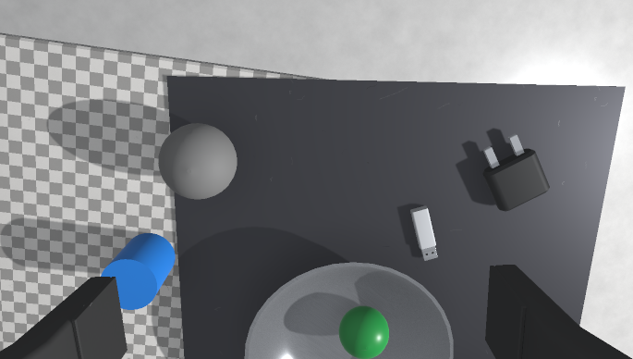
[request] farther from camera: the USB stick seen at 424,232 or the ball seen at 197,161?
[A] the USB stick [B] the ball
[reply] A
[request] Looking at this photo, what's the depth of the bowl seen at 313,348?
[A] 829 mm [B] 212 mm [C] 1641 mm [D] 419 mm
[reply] D
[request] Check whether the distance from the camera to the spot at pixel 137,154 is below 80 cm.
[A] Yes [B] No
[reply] A
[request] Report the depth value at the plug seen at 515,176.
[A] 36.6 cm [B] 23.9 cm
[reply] A
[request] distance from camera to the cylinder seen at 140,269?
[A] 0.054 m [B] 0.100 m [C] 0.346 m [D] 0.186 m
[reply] C
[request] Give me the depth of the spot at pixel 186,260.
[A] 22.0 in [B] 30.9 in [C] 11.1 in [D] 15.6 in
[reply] D
